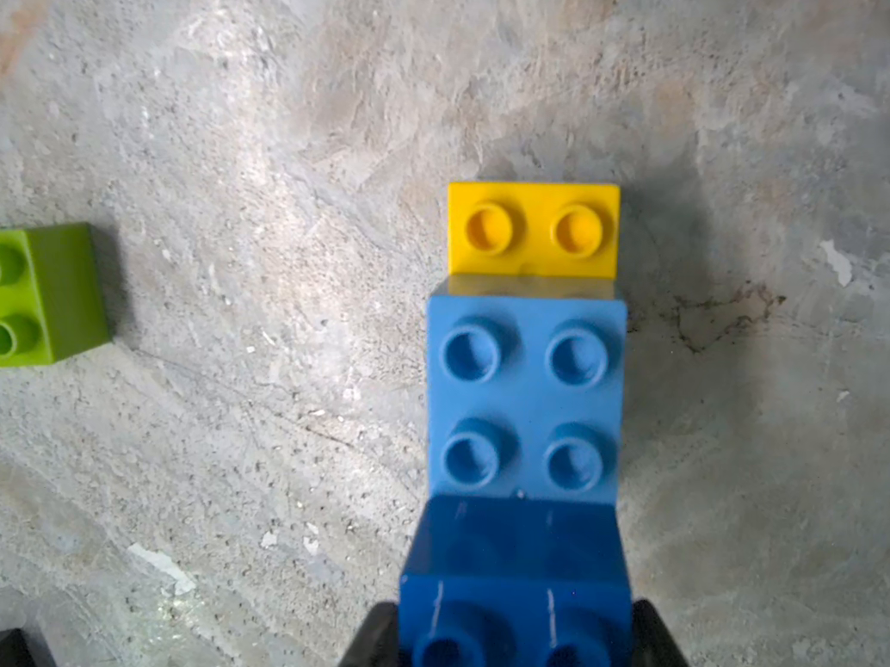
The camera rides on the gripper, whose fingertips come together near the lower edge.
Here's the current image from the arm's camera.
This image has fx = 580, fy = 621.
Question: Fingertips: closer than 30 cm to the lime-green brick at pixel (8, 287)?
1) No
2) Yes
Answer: 2) Yes

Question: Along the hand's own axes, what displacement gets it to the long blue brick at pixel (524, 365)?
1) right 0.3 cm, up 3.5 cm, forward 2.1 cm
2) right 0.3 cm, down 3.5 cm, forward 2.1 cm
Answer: 1) right 0.3 cm, up 3.5 cm, forward 2.1 cm

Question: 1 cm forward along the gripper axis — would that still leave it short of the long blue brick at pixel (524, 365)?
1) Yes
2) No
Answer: 1) Yes

